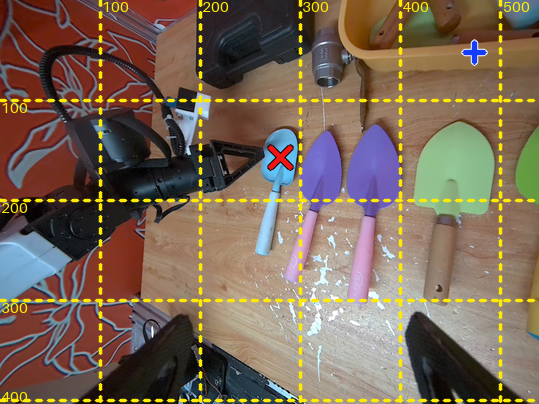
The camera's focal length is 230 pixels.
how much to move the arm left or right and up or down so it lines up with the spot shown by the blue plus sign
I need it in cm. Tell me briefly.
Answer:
15.3 centimeters right and 10.5 centimeters up should do it.
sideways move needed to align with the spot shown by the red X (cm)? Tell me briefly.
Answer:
Just about 3.7 centimeters left.
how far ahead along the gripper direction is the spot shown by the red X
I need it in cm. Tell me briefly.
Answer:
Around 31.7 centimeters to go.
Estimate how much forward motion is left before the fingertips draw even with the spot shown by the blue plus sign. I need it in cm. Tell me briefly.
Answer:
17.2 centimeters along the approach axis.
